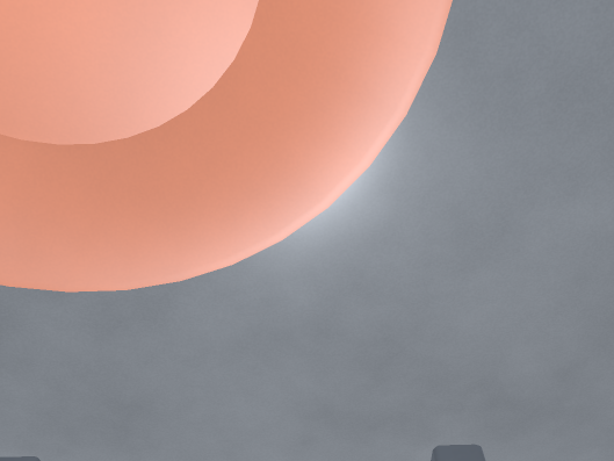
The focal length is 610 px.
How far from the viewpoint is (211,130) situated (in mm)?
153

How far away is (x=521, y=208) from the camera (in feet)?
0.590

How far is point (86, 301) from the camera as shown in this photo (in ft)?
0.643

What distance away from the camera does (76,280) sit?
6.65 inches

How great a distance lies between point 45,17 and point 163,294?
0.089 meters

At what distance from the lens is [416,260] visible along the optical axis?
0.191m

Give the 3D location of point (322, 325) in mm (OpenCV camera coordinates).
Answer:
(5, 32, 206)

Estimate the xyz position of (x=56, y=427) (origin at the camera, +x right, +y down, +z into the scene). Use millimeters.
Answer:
(-95, 75, 234)

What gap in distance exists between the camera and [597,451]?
258 mm

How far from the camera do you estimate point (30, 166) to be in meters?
0.158

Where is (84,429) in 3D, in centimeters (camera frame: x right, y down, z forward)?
(-8.5, 7.6, 23.5)

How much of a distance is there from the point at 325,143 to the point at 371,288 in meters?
0.065

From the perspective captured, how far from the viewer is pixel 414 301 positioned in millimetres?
201

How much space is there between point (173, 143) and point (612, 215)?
13.0cm

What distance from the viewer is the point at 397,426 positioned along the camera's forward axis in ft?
0.795
